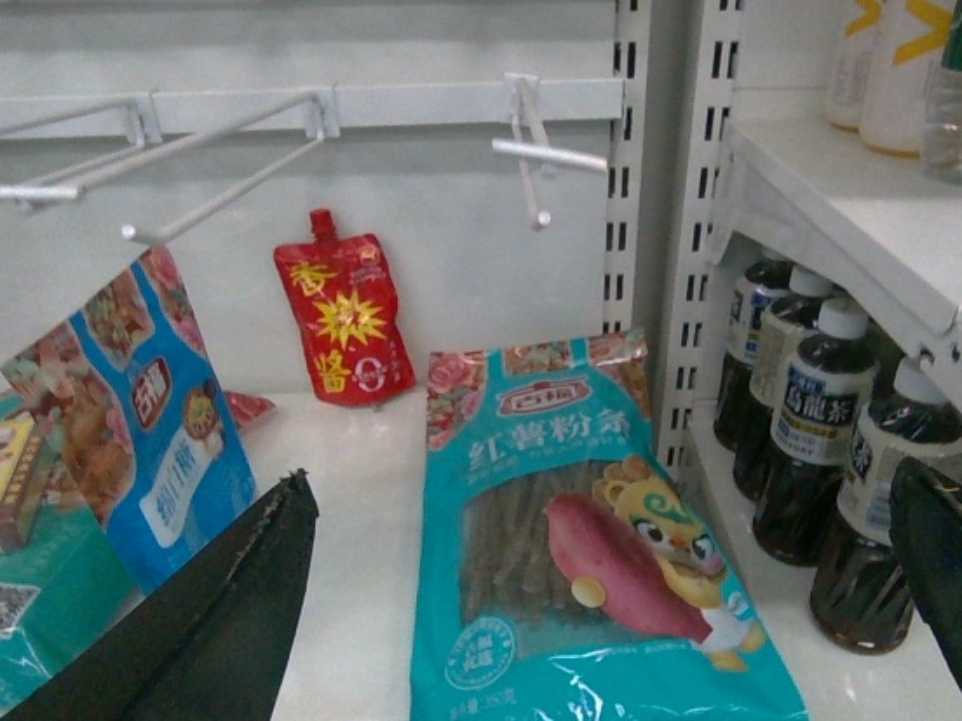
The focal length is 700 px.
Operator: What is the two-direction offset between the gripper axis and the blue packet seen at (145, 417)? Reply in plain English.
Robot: The alignment correction needed for the blue packet seen at (145, 417) in the gripper's own frame is 204 millimeters to the left and 138 millimeters down.
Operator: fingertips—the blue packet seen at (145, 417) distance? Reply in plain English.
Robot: The blue packet seen at (145, 417) sits 325 millimeters from the gripper's fingertips.
